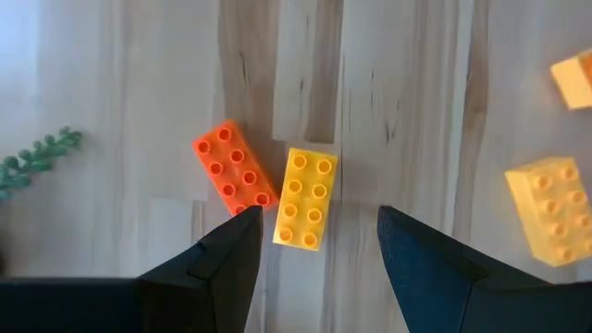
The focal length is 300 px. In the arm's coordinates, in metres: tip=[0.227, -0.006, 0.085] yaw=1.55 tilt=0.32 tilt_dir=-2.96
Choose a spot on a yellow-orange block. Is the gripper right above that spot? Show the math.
Yellow-orange block: pixel (546, 183)
Spot straight below the gripper: (323, 194)
Gap right in the image: about 0.140 m
Gap up in the image: about 0.007 m
Image right, in the arm's axes = (cos(yaw), sin(yaw)) = (cos(1.55), sin(1.55)) = (0.021, 1.000)
Image up, in the arm's axes = (-sin(yaw), cos(yaw)) = (-1.000, 0.021)
Move = gap right * image right + gap up * image up = 0.140 * (0.021, 1.000) + 0.007 * (-1.000, 0.021) = (-0.004, 0.140) m
New position = tip + move = (0.227, -0.006) + (-0.004, 0.140) = (0.223, 0.134) m
Length of the move = sqrt((-0.004)^2 + 0.140^2) = 0.140 m
Lined up (within 0.02 m)? 0.140 >= 0.02, so no
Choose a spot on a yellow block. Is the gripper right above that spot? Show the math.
Yellow block: pixel (570, 70)
Spot straight below the gripper: (323, 194)
Gap right in the image: about 0.156 m
Gap up in the image: about 0.078 m
Image right, in the arm's axes = (cos(yaw), sin(yaw)) = (cos(1.55), sin(1.55)) = (0.021, 1.000)
Image up, in the arm's axes = (-sin(yaw), cos(yaw)) = (-1.000, 0.021)
Move = gap right * image right + gap up * image up = 0.156 * (0.021, 1.000) + 0.078 * (-1.000, 0.021) = (-0.075, 0.158) m
New position = tip + move = (0.227, -0.006) + (-0.075, 0.158) = (0.152, 0.152) m
Length of the move = sqrt((-0.075)^2 + 0.158^2) = 0.175 m
Lined up (within 0.02 m)? 0.175 >= 0.02, so no
